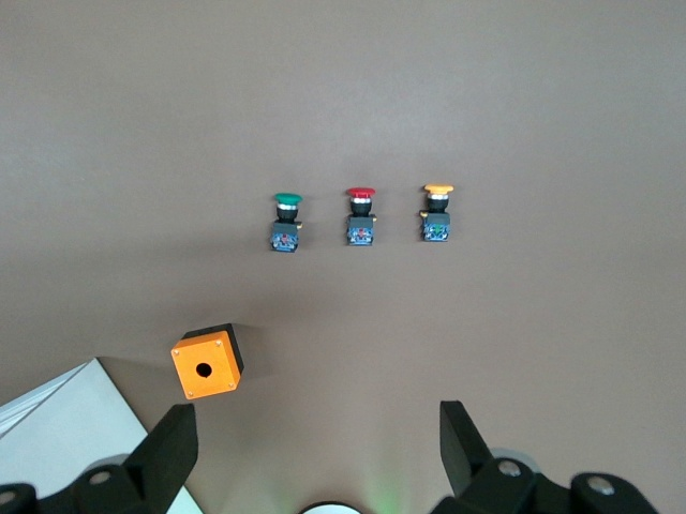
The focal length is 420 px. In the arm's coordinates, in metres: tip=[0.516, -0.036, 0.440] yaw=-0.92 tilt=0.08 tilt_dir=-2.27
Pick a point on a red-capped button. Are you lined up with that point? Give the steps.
Red-capped button: pixel (356, 192)
Where the gripper would land: (329, 239)
Offset right in the picture: about 0.038 m
Offset up in the picture: about 0.068 m
Picture right, in the arm's axes = (cos(yaw), sin(yaw)) = (cos(-0.92), sin(-0.92)) = (0.606, -0.796)
Picture up, in the arm's axes = (-sin(yaw), cos(yaw)) = (0.796, 0.606)
Move = offset right * picture right + offset up * picture up = 0.038 * (0.606, -0.796) + 0.068 * (0.796, 0.606) = (0.077, 0.011) m
Goal = tip + move = (0.516, -0.036) + (0.077, 0.011) = (0.593, -0.025) m
Distance to move = sqrt(0.077^2 + 0.011^2) = 0.078 m
Lined up (within 0.02 m)? 0.078 >= 0.02, so no
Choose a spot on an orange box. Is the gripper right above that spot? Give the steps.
Orange box: pixel (208, 361)
Where the gripper would land: (329, 239)
Offset right in the picture: about -0.166 m
Offset up in the picture: about -0.157 m
Picture right, in the arm's axes = (cos(yaw), sin(yaw)) = (cos(-0.92), sin(-0.92)) = (0.606, -0.796)
Picture up, in the arm's axes = (-sin(yaw), cos(yaw)) = (0.796, 0.606)
Move = offset right * picture right + offset up * picture up = -0.166 * (0.606, -0.796) + (-0.157) * (0.796, 0.606) = (-0.226, 0.037) m
Goal = tip + move = (0.516, -0.036) + (-0.226, 0.037) = (0.290, 0.001) m
Distance to move = sqrt((-0.226)^2 + 0.037^2) = 0.229 m
Lined up (within 0.02 m)? 0.229 >= 0.02, so no
